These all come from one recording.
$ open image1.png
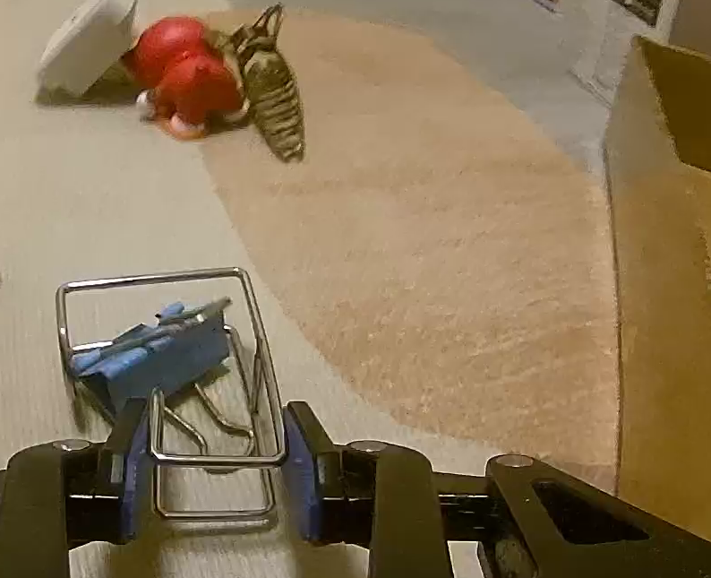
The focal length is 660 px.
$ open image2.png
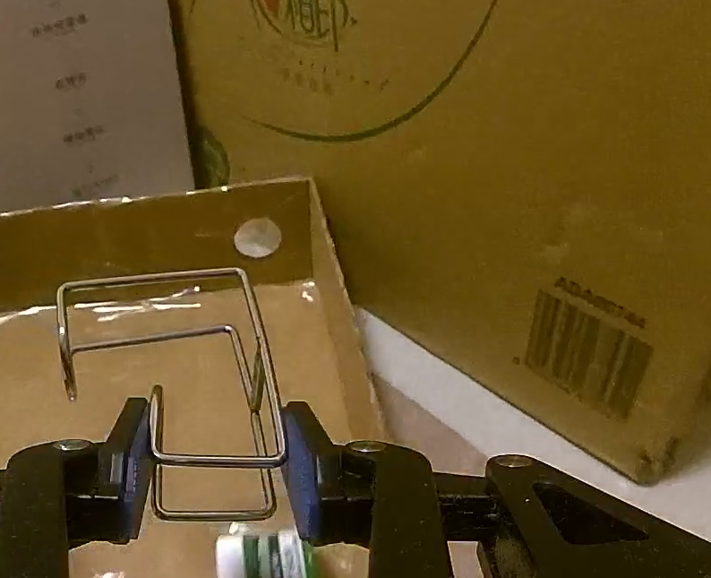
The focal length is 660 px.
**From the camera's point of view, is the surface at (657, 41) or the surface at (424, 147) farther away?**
The surface at (424, 147).

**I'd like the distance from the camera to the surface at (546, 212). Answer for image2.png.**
Roughly 9.4 inches.

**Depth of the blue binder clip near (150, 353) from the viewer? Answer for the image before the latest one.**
Roughly 6.5 inches.

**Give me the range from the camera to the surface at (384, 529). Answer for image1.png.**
Roughly 3.0 inches.

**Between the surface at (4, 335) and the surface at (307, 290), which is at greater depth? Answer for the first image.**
The surface at (307, 290).

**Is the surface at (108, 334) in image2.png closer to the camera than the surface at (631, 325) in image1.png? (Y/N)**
N.

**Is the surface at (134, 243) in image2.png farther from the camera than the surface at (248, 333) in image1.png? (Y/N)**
Y.

